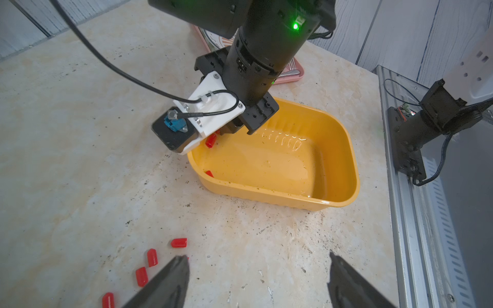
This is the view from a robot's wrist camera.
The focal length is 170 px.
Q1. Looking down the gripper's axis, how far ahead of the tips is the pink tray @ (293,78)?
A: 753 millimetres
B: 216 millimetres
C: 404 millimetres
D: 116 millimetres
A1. C: 404 millimetres

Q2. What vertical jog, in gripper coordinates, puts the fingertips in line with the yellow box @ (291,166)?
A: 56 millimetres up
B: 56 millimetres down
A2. B: 56 millimetres down

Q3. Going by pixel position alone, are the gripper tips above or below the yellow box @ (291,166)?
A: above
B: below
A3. B: below

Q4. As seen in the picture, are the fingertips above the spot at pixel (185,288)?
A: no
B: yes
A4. B: yes

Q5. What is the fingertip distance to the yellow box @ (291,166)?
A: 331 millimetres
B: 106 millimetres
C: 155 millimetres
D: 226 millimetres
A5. D: 226 millimetres

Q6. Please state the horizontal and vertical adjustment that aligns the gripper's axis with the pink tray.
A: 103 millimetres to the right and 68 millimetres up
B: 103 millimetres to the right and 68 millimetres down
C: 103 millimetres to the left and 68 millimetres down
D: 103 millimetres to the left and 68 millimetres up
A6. A: 103 millimetres to the right and 68 millimetres up

